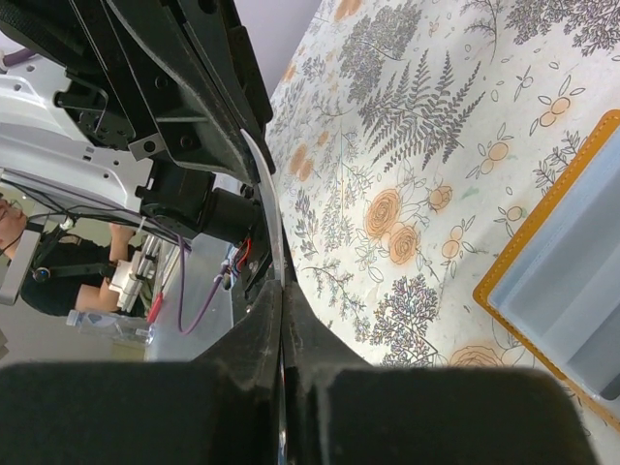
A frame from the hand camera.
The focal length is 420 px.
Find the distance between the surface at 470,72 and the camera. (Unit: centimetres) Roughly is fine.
Around 29 centimetres.

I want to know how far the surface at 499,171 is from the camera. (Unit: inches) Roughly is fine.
Around 9 inches.

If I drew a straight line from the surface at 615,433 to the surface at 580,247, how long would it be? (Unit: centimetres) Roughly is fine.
Around 7 centimetres.

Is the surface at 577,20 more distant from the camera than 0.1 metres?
Yes.

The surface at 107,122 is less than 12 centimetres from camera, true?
No.

